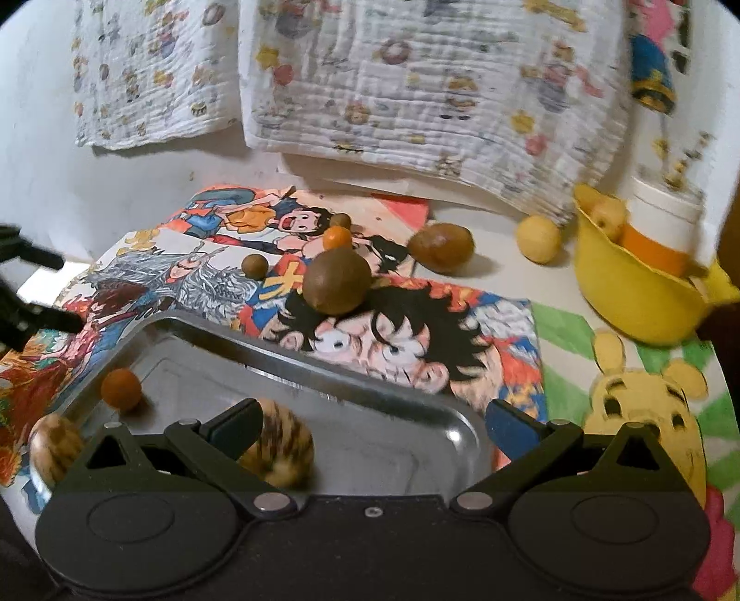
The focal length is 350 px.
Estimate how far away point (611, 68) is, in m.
0.224
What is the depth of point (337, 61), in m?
0.319
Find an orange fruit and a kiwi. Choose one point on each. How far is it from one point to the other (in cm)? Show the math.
Orange fruit: pixel (337, 236), depth ≈ 35.8 cm
Kiwi: pixel (337, 278), depth ≈ 28.1 cm
Gap in the image plane ≈ 5.4 cm
Depth gap = 35.8 - 28.1 = 7.7 cm
Total distance = √(gap in the image plane² + depth gap²) = √(5.4² + 7.7²) = 9.4 cm
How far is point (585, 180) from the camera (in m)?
0.331
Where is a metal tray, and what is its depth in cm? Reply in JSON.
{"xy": [381, 437], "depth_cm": 21.5}
